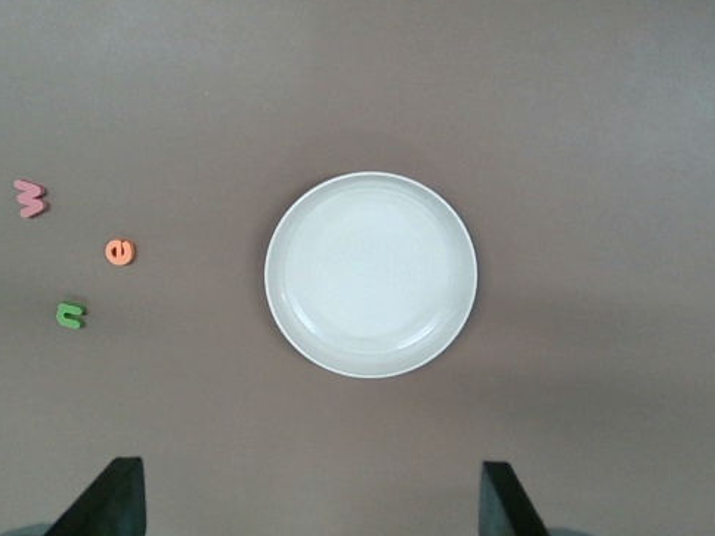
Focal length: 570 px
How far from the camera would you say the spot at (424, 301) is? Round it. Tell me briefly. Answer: The spot at (424, 301) lies at roughly 56cm from the camera.
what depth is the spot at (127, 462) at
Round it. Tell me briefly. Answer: The spot at (127, 462) has a depth from the camera of 14cm.
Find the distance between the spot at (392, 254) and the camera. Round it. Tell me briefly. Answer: Measured from the camera, the spot at (392, 254) is 55cm away.
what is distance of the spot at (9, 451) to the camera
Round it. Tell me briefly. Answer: From where the picture was taken, the spot at (9, 451) is about 61cm away.
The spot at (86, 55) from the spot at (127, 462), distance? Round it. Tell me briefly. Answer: Straight-line distance, the spot at (86, 55) to the spot at (127, 462): 48cm.
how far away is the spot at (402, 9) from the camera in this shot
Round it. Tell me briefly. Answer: From the lens, the spot at (402, 9) is about 50cm away.
